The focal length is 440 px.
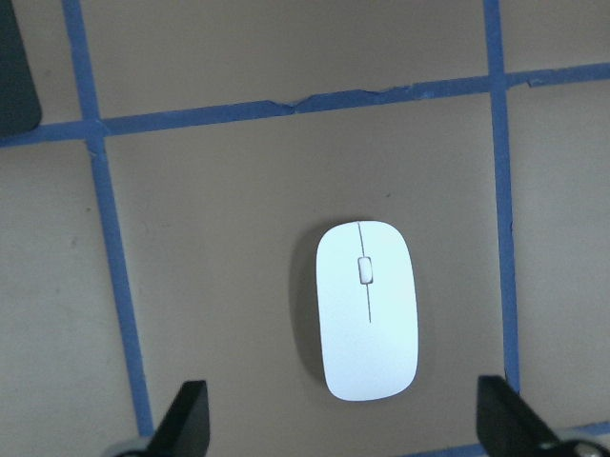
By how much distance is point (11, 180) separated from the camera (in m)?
0.256

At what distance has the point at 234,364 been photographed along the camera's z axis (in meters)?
0.281

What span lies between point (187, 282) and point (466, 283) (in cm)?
17.6

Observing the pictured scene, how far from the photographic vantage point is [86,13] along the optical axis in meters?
0.245

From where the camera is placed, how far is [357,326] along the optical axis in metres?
0.258

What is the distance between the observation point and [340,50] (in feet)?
0.845

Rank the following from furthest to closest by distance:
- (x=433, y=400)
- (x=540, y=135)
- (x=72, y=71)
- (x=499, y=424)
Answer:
(x=433, y=400), (x=540, y=135), (x=72, y=71), (x=499, y=424)

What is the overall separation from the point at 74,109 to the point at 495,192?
0.837 ft

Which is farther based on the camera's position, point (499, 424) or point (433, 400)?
point (433, 400)

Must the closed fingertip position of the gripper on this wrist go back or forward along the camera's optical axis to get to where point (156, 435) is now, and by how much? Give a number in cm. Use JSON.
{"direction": "back", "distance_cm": 4.7}

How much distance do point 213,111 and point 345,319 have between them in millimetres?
143

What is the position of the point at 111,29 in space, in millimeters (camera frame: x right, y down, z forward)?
(-109, -111, 247)

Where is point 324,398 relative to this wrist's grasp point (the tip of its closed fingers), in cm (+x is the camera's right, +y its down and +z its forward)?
(0.0, 5.3, 12.9)

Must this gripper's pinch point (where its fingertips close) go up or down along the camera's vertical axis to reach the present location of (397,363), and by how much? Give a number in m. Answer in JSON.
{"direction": "down", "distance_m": 0.024}

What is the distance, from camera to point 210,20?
0.821ft

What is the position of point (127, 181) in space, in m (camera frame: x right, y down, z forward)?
(-0.106, -0.028, 0.260)

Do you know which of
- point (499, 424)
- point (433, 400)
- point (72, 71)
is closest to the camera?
point (499, 424)

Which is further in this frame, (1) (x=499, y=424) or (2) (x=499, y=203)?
(2) (x=499, y=203)

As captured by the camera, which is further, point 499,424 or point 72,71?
point 72,71

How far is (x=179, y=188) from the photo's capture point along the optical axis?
0.263 metres

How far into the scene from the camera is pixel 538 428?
0.111 metres

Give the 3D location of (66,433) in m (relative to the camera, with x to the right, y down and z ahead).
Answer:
(-0.153, 0.131, 0.281)

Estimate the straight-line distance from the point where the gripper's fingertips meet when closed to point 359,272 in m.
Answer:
0.103

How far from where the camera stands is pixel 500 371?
0.295 meters

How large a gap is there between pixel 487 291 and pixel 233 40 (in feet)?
0.719

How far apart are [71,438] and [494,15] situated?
369 mm

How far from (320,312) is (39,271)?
0.170m
